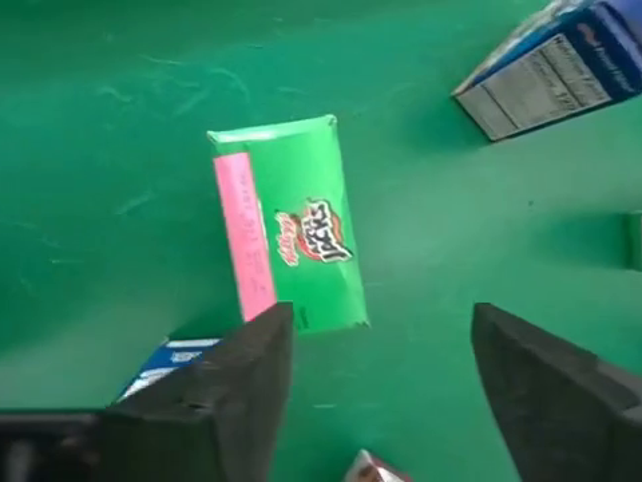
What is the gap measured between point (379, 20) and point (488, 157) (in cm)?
10.8

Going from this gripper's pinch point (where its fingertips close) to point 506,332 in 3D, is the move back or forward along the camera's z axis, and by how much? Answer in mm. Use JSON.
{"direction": "back", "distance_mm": 24}

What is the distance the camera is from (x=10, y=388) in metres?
0.238

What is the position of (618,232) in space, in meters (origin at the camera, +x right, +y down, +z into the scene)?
(0.210, -0.006, 0.292)

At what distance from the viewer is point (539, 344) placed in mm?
77

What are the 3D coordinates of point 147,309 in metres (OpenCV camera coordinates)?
(-0.096, 0.039, 0.247)

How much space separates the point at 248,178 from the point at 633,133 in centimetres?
29.3

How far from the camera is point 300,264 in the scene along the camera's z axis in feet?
0.456

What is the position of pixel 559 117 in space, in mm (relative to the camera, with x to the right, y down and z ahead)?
(121, -63, 213)

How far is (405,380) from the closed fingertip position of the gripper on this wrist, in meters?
0.184

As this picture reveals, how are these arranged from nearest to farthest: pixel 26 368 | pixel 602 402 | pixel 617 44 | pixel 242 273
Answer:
1. pixel 602 402
2. pixel 242 273
3. pixel 617 44
4. pixel 26 368

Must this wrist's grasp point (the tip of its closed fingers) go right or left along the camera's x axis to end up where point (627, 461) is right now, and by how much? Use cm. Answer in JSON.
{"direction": "right", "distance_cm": 2.4}

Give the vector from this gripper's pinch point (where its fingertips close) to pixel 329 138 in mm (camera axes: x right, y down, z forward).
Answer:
(-13, -53, 32)

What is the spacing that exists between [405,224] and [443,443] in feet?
0.486

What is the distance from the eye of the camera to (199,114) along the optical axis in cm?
24.5

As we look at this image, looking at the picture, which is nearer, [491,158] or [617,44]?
[617,44]

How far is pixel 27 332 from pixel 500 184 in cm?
29.0

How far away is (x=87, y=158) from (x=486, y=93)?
22.2 centimetres

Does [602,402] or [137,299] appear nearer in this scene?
[602,402]

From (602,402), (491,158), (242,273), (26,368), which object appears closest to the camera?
(602,402)

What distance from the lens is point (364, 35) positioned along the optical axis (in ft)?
0.844

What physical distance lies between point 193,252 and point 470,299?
17.5 cm

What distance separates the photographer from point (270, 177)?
137 mm

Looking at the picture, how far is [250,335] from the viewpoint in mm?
85

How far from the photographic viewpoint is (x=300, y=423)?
26.5cm

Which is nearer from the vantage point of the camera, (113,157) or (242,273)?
(242,273)

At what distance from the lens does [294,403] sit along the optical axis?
10.37 inches
